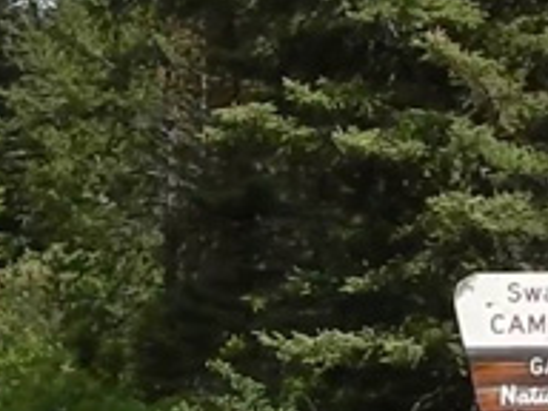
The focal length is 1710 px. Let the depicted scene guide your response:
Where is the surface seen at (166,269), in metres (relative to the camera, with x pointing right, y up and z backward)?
(-1.19, -0.71, -18.99)

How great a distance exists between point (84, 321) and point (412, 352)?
41.1 ft

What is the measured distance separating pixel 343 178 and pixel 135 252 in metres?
8.00

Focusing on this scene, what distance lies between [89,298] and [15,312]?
62.3 feet

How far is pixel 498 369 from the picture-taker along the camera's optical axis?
41.6 feet

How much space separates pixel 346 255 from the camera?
1511 centimetres

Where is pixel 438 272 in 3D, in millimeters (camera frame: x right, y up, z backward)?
(1377, -563, -14310)

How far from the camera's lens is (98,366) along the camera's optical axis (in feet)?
81.6

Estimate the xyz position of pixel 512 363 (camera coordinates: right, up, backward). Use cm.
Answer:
(178, -118, -1268)

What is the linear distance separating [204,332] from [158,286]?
3794mm

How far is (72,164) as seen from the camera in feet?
97.0

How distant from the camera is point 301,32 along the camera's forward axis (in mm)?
15266

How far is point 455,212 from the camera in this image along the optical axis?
13.4 m

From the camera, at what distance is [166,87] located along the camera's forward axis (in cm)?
2096

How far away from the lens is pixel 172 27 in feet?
63.0

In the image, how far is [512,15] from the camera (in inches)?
578
